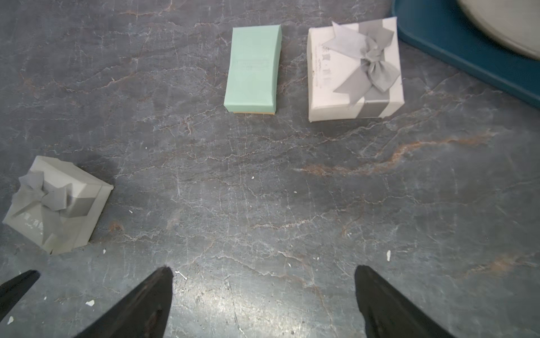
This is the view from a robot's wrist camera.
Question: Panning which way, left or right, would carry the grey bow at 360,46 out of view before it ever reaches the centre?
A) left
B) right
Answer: A) left

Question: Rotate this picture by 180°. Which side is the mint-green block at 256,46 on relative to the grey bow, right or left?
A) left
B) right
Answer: B) right

